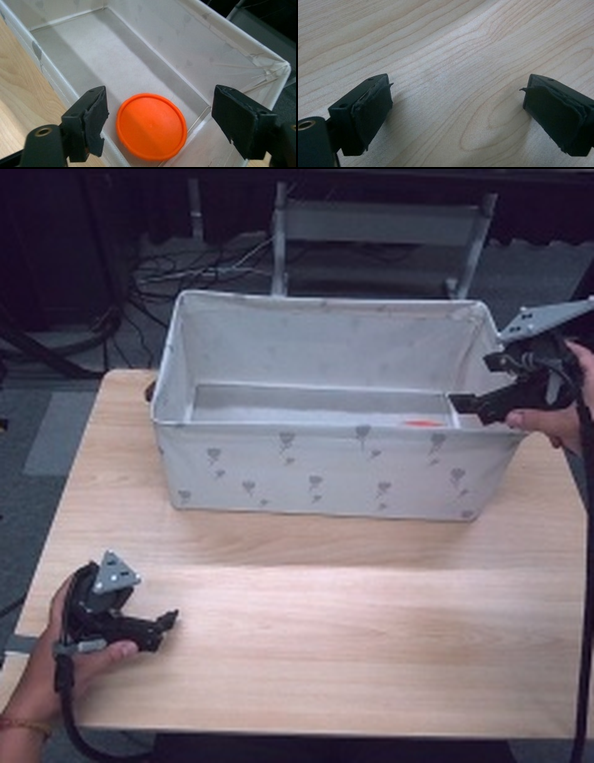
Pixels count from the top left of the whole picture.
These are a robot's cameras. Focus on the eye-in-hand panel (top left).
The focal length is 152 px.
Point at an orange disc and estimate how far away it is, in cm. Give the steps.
Location: (151, 125)
Edge pixels: (116, 127), (186, 127)
Apparent size = 186 − 116 = 70 px
Real size ≈ 13.8 cm
Depth = focal length × real size ÷ apparent size = 152 × 13.8 ÷ 70 = 30.0 cm
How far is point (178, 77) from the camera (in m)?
0.411
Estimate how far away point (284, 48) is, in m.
1.264
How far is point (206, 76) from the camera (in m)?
0.360
